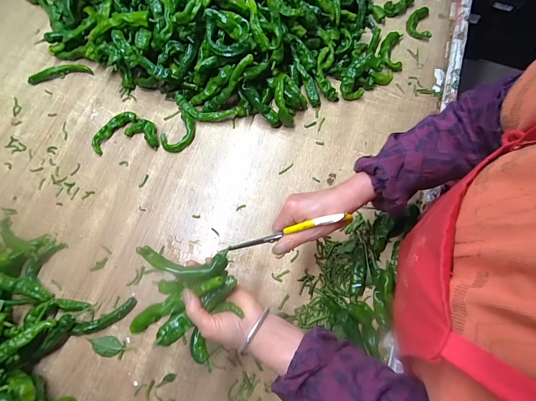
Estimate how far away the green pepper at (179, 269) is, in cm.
38.7
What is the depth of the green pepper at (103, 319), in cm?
49.1
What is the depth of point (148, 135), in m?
0.589
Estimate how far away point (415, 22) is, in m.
0.665
